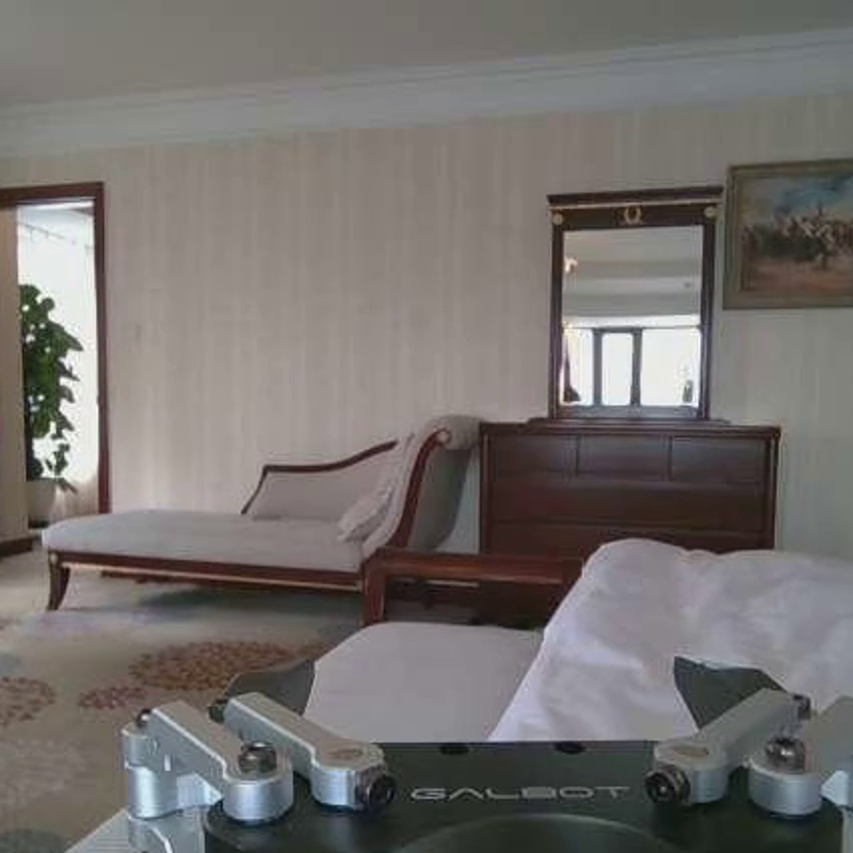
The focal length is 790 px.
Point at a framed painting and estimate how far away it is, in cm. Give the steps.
Position in the image: (821, 231)
Edge pixels: (828, 160), (831, 305)
Size in the image = sqrt((831 - 828)^2 + (305 - 160)^2) = 145 px
Physical size ≈ 60.1 cm
Depth = focal length * physical size / size in the image = 790 * 60.1 / 145 = 327.4 cm
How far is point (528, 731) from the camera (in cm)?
63.9
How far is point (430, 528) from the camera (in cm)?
327.6
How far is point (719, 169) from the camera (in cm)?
341.6
